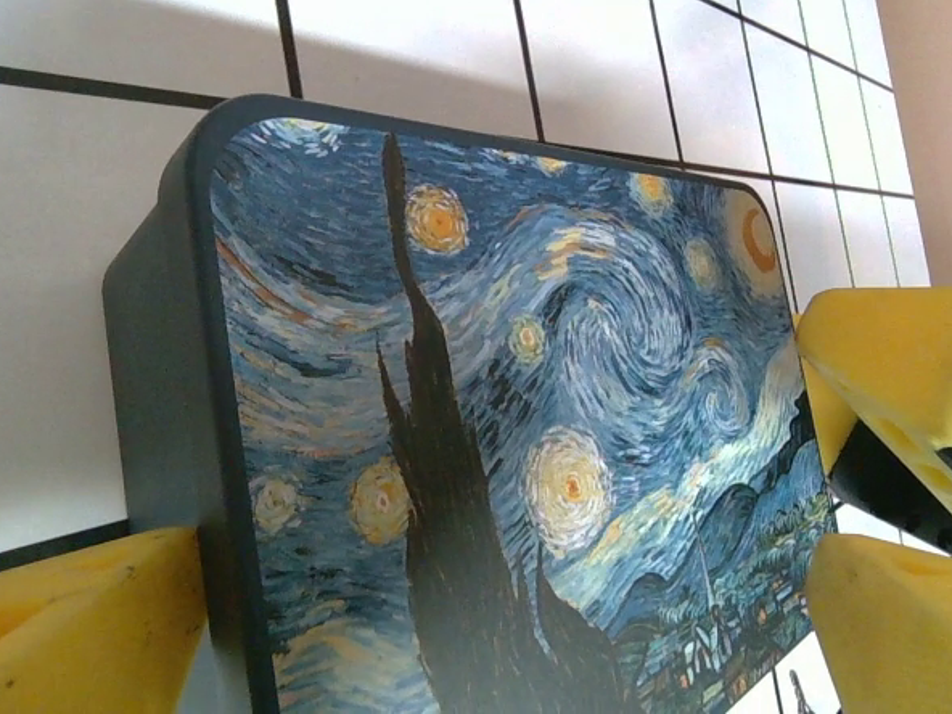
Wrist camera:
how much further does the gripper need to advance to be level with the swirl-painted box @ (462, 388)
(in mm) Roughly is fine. About 23 mm along the axis.
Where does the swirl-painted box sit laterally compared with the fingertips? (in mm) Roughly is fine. About 8 mm left, I think.
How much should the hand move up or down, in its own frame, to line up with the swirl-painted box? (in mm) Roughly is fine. About 16 mm up.
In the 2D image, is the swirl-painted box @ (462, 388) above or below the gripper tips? The swirl-painted box @ (462, 388) appears above the gripper tips in the 2D image.
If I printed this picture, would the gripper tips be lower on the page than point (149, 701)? No.
